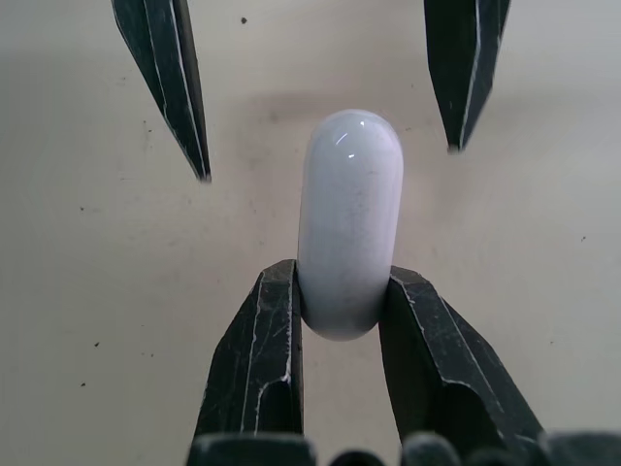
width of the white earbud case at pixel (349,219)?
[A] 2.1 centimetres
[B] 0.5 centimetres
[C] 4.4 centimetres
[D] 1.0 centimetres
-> A
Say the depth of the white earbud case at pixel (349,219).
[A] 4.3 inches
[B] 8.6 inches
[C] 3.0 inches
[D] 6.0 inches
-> C
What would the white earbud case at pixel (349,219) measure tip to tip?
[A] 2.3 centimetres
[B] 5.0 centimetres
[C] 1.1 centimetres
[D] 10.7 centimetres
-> B
